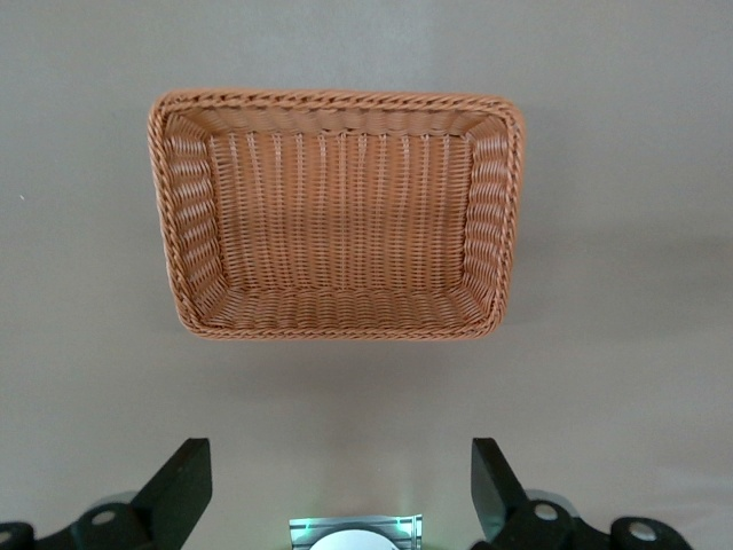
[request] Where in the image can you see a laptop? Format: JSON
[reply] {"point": null}
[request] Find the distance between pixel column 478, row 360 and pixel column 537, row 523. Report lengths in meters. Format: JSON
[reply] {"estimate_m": 0.469}
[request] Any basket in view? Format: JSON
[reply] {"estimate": true}
